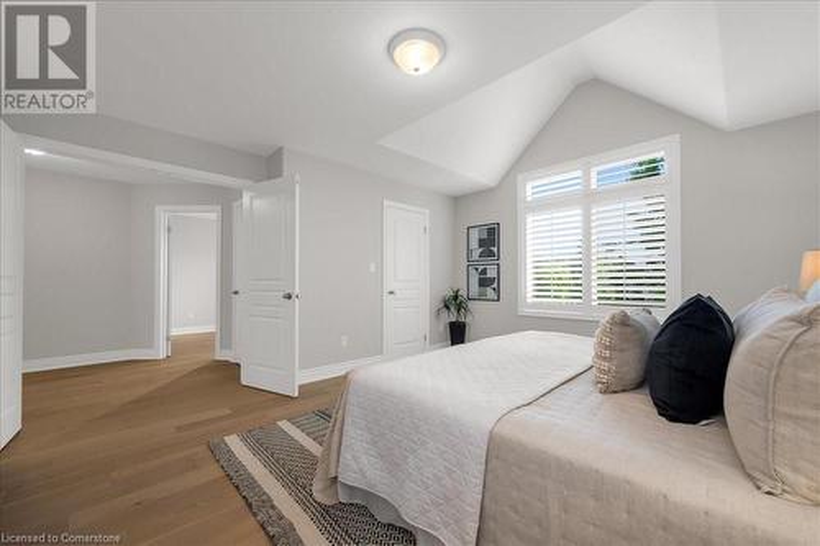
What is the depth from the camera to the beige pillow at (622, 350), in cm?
136.2
